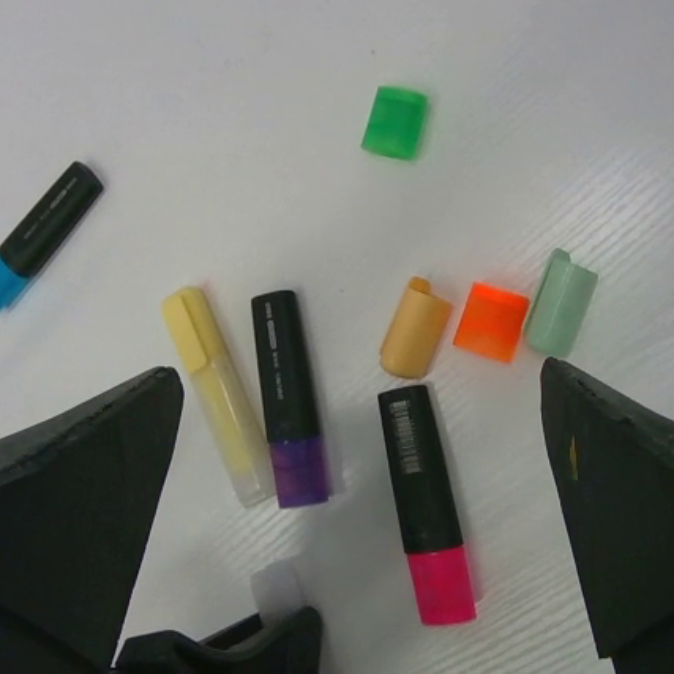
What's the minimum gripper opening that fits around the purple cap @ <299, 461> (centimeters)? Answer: 2.5 centimeters.
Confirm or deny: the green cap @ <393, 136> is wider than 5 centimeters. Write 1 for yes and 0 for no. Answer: 0
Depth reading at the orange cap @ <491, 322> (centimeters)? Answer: 27.2 centimeters.
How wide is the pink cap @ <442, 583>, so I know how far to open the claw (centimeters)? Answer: 2.4 centimeters.
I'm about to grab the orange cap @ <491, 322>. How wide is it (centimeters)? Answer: 2.5 centimeters.
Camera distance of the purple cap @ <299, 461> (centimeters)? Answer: 29.6 centimeters.
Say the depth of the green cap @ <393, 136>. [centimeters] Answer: 29.3 centimeters.
